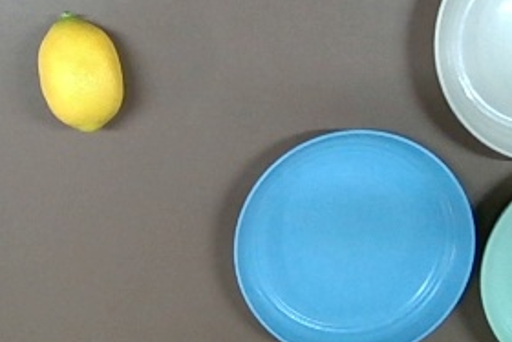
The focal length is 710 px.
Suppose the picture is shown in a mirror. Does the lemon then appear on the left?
no

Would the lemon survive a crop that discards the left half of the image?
no

